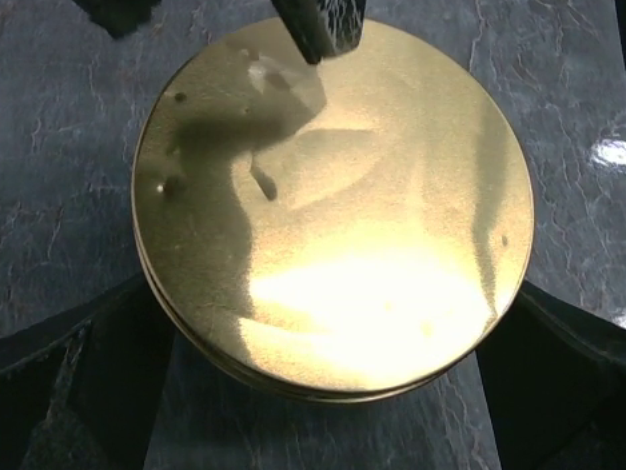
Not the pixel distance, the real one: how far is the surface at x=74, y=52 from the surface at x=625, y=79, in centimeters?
Roughly 22 centimeters.
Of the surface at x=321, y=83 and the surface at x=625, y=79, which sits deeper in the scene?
Looks like the surface at x=625, y=79.
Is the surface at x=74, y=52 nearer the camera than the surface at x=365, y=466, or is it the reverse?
The surface at x=365, y=466, it seems.
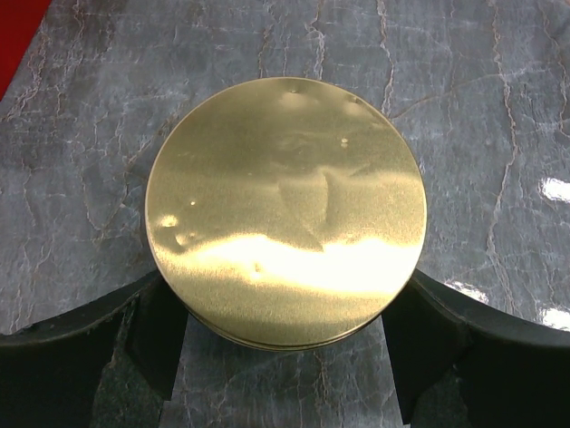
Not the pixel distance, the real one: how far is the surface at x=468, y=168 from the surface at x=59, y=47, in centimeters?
Roughly 22 centimeters.
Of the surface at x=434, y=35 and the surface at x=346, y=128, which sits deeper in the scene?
Looks like the surface at x=434, y=35.
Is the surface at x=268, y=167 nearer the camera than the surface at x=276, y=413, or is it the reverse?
The surface at x=268, y=167, it seems.
